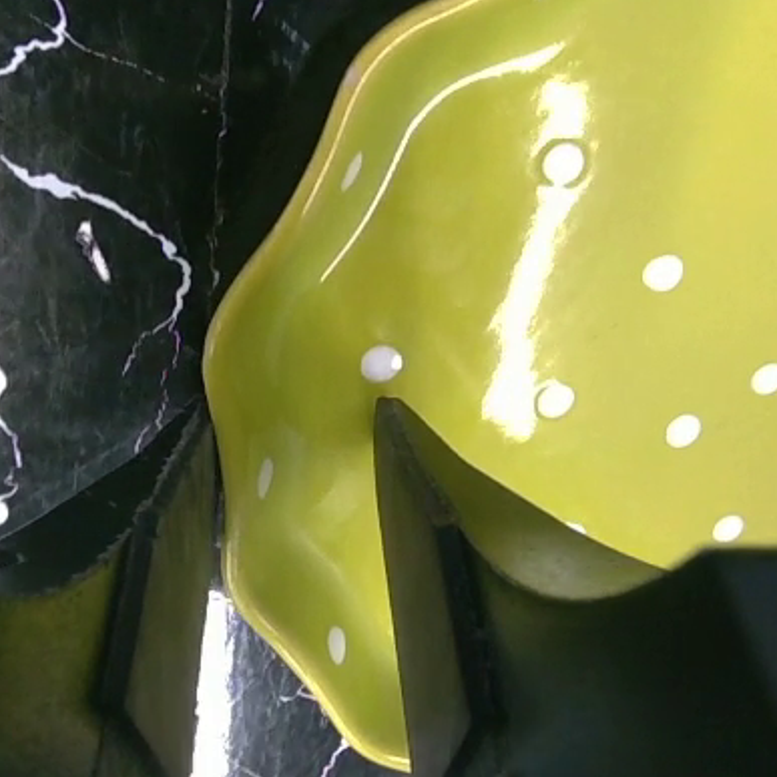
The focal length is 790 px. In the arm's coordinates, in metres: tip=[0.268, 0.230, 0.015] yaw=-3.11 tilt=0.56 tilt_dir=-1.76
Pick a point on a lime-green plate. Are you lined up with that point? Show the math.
Lime-green plate: pixel (611, 217)
Going straight down, the gripper lands at: (295, 418)
Error right in the picture ≈ 0.060 m
Error up in the picture ≈ 0.036 m
Picture right, in the arm's axes = (cos(yaw), sin(yaw)) = (cos(-3.11), sin(-3.11)) = (-1.000, -0.032)
Picture up, in the arm's axes = (-sin(yaw), cos(yaw)) = (0.032, -1.000)
Move = error right * picture right + error up * picture up = 0.060 * (-1.000, -0.032) + 0.036 * (0.032, -1.000) = (-0.059, -0.038) m
Target = tip + move = (0.268, 0.230) + (-0.059, -0.038) = (0.209, 0.192) m
Length of the move = sqrt((-0.059)^2 + (-0.038)^2) = 0.070 m
Lined up (within 0.02 m)? 0.070 >= 0.02, so no
